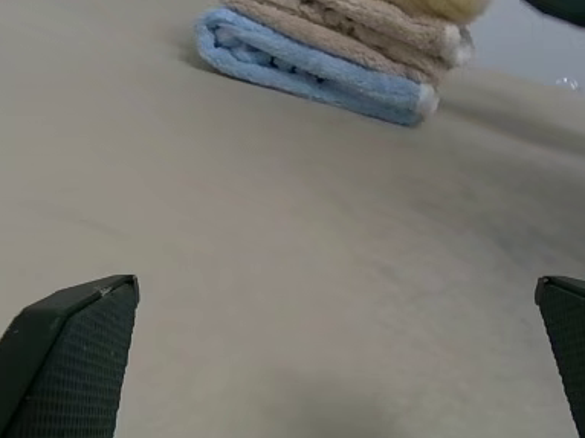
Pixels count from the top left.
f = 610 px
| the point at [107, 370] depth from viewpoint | 3 in. |
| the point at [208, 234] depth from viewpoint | 8 in. |
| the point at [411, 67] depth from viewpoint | 14 in. |
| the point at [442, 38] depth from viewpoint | 13 in. |
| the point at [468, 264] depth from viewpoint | 9 in. |
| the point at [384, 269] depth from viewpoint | 8 in. |
